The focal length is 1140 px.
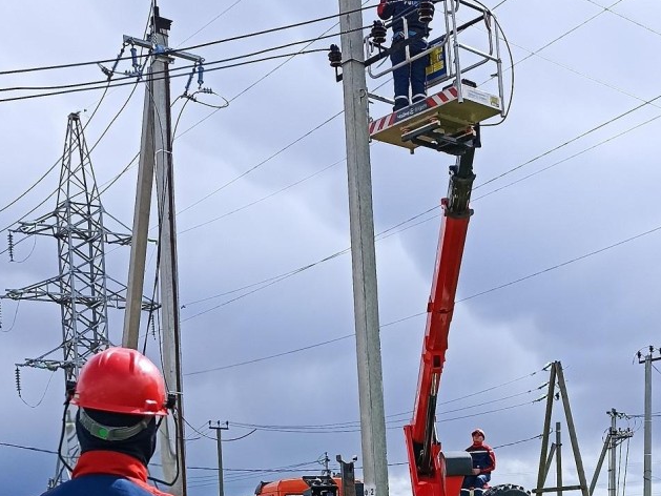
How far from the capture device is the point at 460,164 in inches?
655

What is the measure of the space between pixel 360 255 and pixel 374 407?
186 centimetres

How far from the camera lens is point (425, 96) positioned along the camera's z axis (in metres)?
15.3

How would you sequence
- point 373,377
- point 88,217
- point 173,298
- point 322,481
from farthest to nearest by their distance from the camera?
point 88,217, point 322,481, point 173,298, point 373,377

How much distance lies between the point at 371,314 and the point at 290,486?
8396 millimetres

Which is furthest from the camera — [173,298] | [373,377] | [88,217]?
[88,217]

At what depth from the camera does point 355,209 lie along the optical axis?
14289 millimetres

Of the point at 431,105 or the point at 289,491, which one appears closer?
the point at 431,105

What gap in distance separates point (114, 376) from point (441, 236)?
568 inches

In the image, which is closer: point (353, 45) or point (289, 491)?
point (353, 45)

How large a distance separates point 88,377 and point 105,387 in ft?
0.21

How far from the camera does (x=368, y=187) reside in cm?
1428

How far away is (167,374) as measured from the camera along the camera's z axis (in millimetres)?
16320

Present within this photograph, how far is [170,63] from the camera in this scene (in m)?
18.2

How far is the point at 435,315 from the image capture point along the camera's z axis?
18.1 m

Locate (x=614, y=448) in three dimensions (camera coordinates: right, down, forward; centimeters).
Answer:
(1251, 881, 5059)

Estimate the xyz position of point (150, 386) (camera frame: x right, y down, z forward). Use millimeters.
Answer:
(-534, 409, 3404)

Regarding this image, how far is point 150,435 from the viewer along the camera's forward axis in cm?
344

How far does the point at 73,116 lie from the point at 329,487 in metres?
23.4

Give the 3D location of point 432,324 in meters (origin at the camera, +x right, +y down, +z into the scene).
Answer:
(1.62, 1.21, 18.16)

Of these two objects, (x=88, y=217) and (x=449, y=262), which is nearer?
(x=449, y=262)

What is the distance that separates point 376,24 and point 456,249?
13.3ft

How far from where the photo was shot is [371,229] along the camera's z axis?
1427 cm
